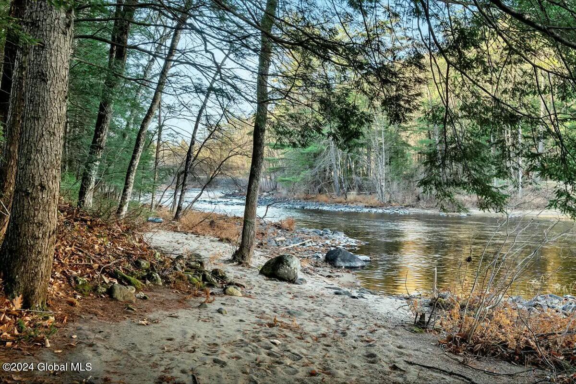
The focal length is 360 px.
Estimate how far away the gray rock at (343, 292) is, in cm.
810.9
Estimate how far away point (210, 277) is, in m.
6.77
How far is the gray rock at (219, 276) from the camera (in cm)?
709.8
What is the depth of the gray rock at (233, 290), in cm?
640.2
